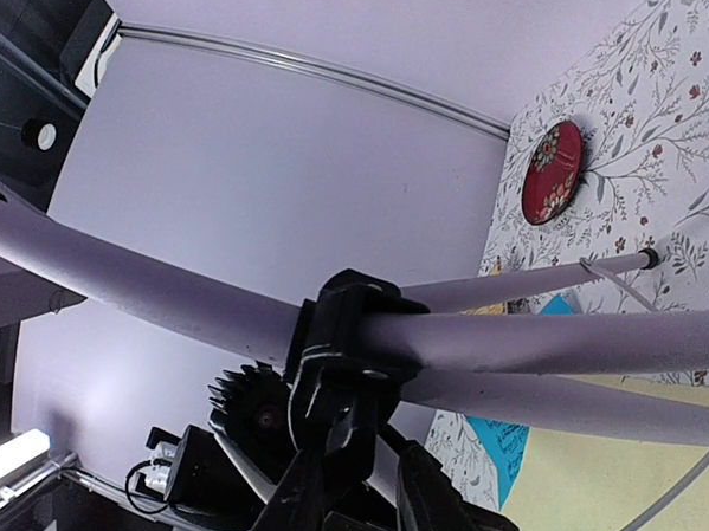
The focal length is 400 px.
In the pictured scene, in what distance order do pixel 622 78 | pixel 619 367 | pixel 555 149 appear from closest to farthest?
pixel 619 367
pixel 622 78
pixel 555 149

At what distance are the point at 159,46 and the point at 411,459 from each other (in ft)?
3.273

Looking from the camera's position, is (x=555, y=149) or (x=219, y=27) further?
(x=219, y=27)

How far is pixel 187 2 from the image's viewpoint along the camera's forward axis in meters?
0.631

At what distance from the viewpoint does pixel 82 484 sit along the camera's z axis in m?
0.687

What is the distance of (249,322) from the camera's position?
10.4 centimetres

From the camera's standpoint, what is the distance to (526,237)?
0.581 meters

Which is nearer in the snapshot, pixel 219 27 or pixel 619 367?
pixel 619 367

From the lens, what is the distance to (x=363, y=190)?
797 mm

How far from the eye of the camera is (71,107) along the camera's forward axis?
198.9cm

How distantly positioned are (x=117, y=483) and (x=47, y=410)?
23.5cm

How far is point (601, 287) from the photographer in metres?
0.365

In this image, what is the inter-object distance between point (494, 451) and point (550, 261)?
25.6 centimetres

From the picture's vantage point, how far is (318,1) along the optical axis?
22.69 inches

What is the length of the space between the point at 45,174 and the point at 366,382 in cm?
286.7

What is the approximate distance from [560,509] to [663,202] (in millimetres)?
304

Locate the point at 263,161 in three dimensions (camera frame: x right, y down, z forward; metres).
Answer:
(-0.184, -0.209, 0.782)

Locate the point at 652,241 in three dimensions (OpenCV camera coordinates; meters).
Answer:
(0.276, -0.020, 0.303)

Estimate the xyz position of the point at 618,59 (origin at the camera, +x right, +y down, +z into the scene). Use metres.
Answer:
(0.345, -0.267, 0.400)

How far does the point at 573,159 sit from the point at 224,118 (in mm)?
664

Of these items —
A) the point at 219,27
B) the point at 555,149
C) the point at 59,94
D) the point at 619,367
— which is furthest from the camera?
the point at 59,94

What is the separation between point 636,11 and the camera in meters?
0.359

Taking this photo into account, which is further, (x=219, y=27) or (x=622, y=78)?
(x=219, y=27)
